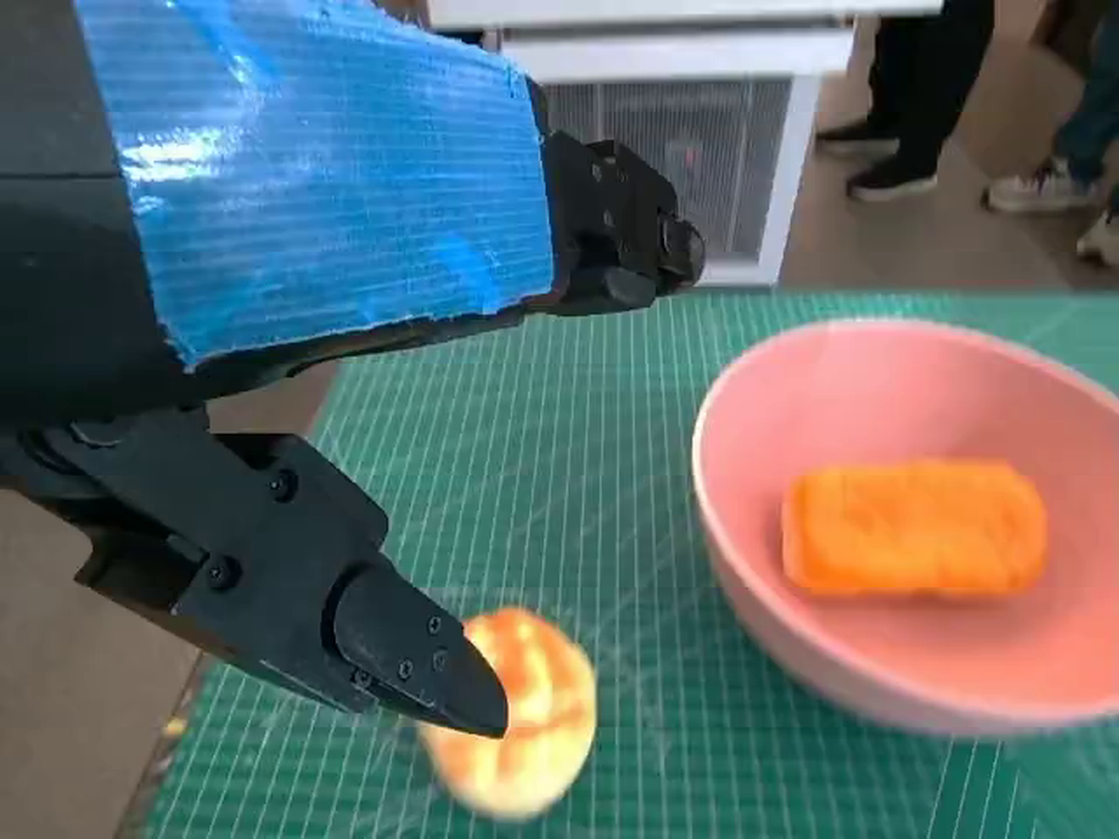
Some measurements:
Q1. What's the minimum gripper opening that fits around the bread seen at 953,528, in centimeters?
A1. 5.8 cm

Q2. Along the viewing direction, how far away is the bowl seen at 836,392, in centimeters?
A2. 33.9 cm

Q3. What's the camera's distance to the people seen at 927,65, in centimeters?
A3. 170.8 cm

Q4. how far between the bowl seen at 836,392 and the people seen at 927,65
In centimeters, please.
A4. 181.3 cm

